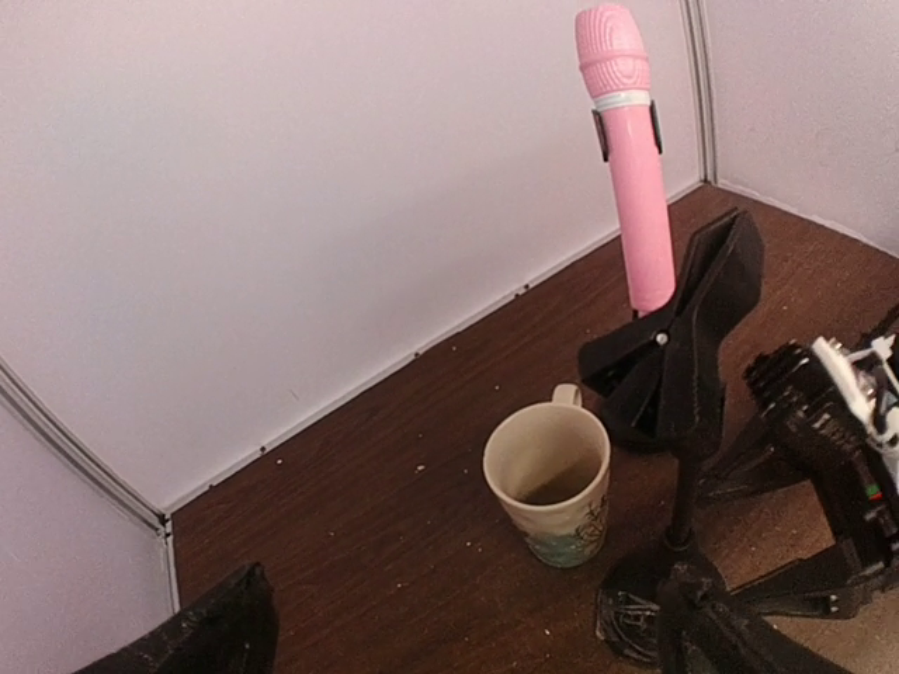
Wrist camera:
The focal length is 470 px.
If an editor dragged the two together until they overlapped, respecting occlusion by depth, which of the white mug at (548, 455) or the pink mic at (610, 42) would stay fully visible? The pink mic.
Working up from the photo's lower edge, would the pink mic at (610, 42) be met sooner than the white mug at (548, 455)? No.
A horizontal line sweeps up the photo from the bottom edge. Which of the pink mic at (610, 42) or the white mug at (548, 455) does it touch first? The white mug.
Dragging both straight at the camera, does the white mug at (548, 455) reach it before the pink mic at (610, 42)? No.
